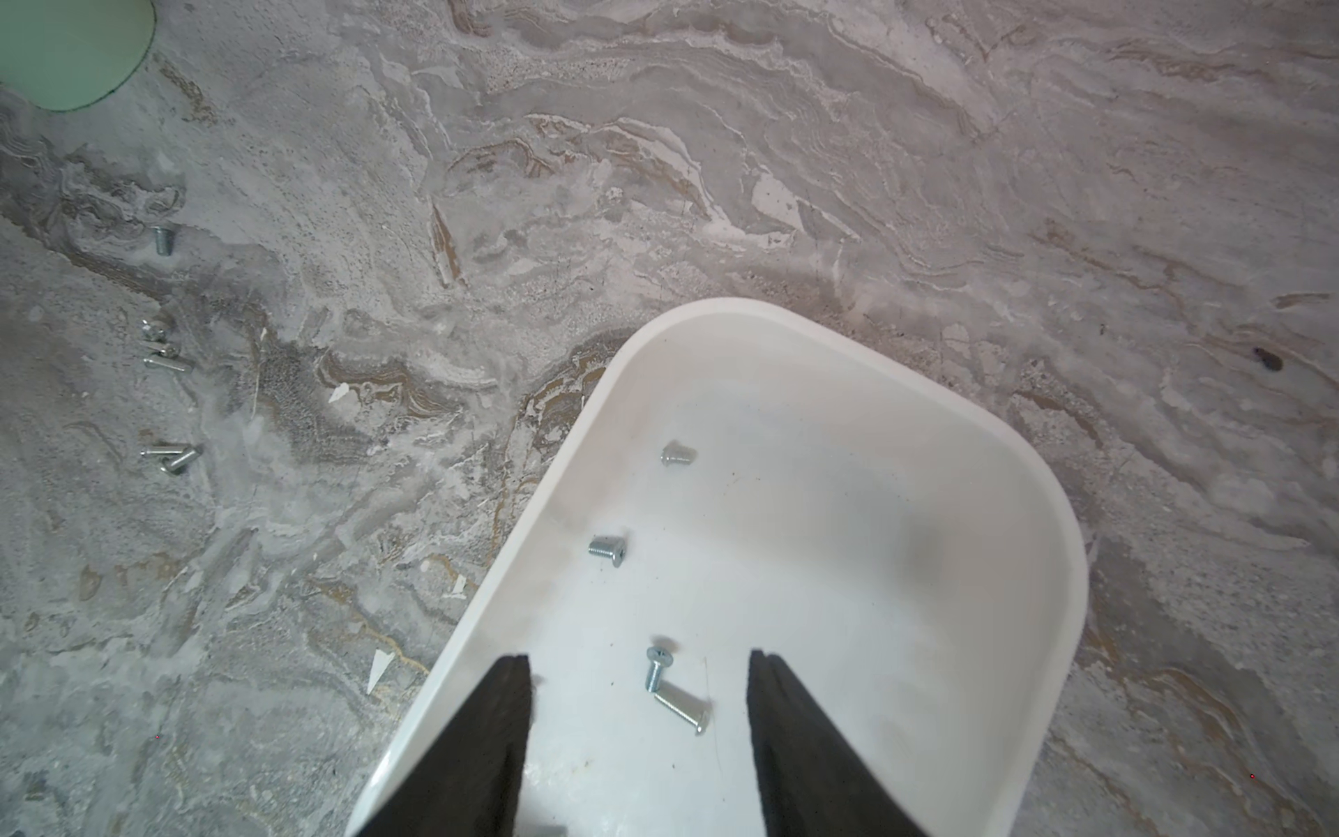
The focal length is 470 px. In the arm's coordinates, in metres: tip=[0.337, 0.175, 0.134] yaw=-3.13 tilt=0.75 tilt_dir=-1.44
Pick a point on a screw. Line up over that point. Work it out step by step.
Screw: at (657, 655)
Where the gripper would land: (674, 610)
Gap right in the image ≈ -0.007 m
Gap up in the image ≈ -0.017 m
Image right, in the arm's axes = (cos(yaw), sin(yaw)) = (cos(-3.13), sin(-3.13)) = (-1.000, -0.012)
Image up, in the arm's axes = (-sin(yaw), cos(yaw)) = (0.012, -1.000)
Move = gap right · image right + gap up · image up = -0.007 · (-1.000, -0.012) + (-0.017) · (0.012, -1.000) = (0.007, 0.017) m
Target = tip + move = (0.337, 0.175) + (0.007, 0.017) = (0.344, 0.192) m
Length of the move = √(0.007² + 0.017²) = 0.018 m
Lined up already (within 0.02 m)? 0.018 < 0.02, so yes
